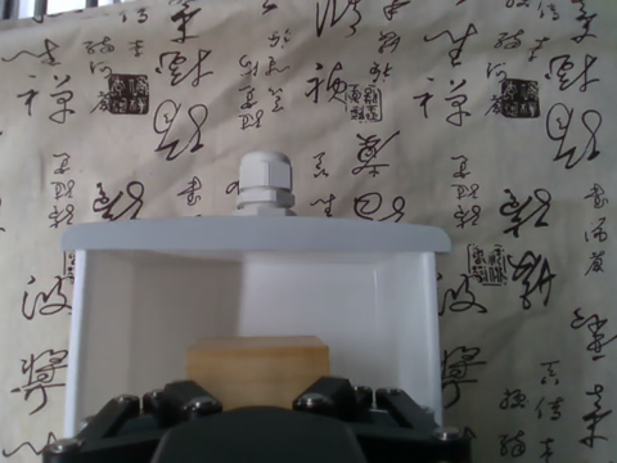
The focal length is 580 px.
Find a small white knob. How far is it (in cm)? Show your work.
Position in the image: (265, 175)
Edge pixels: (239, 182), (290, 184)
Apparent size = sqrt((290 - 239)^2 + (184 - 182)^2) = 51 px
Physical size: about 2.4 cm
Distance from the camera = focal length * physical size / apparent size = 580 * 2.4 / 51 = 27.3 cm
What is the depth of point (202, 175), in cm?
43.5
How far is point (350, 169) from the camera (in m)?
0.436
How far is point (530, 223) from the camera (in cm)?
43.6
